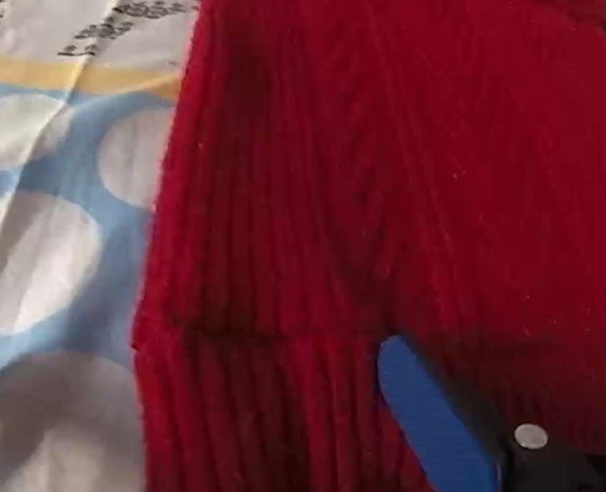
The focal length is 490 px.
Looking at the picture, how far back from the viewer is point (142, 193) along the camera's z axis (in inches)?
5.99

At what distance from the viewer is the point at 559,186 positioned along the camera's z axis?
8.12 inches

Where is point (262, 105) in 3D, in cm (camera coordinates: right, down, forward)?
(-1.4, -5.2, 17.5)

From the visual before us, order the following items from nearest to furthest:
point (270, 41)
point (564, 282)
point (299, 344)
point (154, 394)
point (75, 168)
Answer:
point (154, 394), point (299, 344), point (75, 168), point (564, 282), point (270, 41)

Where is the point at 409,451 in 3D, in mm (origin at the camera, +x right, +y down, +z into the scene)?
(30, 53, 117)

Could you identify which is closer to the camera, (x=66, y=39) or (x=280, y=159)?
(x=280, y=159)

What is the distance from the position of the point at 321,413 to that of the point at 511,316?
8.1cm

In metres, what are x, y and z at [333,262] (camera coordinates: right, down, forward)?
(0.009, 0.005, 0.145)

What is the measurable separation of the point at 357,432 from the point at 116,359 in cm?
6.6

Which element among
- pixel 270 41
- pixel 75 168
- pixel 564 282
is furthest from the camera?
pixel 270 41

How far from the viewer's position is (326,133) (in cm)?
17.8

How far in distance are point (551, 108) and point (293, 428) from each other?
0.742ft

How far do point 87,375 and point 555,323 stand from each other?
0.517 feet

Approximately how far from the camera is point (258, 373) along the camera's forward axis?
115 mm

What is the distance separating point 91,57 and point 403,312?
16.1 centimetres

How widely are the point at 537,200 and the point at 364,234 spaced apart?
0.095m

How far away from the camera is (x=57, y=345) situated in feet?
0.388

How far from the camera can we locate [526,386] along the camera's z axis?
0.467 ft

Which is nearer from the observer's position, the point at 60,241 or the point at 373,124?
the point at 60,241

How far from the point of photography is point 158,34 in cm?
20.3

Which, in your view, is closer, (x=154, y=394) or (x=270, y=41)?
(x=154, y=394)

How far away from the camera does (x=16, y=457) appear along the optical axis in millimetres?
99

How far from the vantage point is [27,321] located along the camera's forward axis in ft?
0.388
